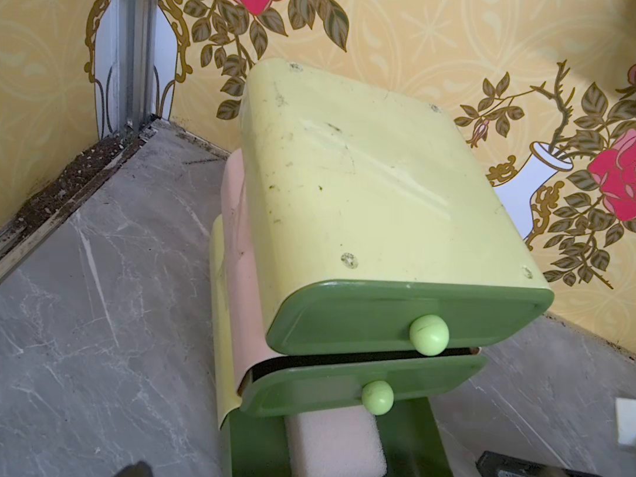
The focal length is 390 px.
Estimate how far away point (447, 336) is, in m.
0.262
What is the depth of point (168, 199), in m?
0.479
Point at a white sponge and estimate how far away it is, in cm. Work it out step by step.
Pixel: (337, 453)
Endpoints: (289, 457), (380, 440)
Size in pixels = √((380 − 289)² + (457 − 440)²) = 93 px
True size ≈ 7.4 cm
Distance from the camera = focal length × true size ÷ size in pixels = 390 × 7.4 ÷ 93 = 31.0 cm
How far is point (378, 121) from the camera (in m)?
0.296
